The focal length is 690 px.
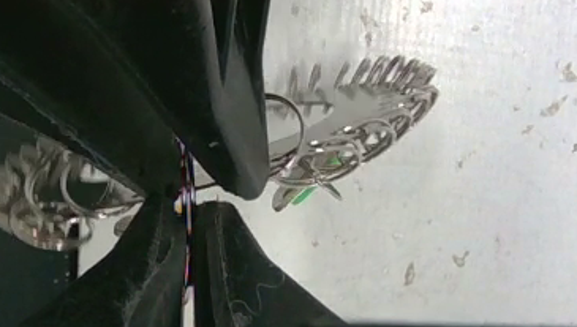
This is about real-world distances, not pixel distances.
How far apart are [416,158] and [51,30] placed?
0.240m

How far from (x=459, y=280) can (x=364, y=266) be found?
0.044 metres

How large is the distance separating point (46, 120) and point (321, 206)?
219mm

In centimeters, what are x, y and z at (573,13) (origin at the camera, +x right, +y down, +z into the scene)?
(12.1, -6.5, 30.8)

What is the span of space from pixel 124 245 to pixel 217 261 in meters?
0.016

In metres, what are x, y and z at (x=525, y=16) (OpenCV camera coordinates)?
(0.101, -0.064, 0.308)

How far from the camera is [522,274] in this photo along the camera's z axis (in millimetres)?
332

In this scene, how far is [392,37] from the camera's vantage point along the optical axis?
308 mm

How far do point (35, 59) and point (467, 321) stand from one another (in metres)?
0.282

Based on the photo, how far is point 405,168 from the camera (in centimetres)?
32.0

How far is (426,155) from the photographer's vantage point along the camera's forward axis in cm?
31.9

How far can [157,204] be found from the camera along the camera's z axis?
0.131 metres

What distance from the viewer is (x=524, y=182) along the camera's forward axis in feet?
1.061

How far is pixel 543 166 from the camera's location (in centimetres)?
32.2

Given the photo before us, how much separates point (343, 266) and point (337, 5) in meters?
0.120

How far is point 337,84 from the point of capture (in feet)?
1.019

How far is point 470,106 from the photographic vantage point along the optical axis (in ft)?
1.036

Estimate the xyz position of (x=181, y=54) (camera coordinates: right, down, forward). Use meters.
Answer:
(-0.015, -0.015, 0.094)
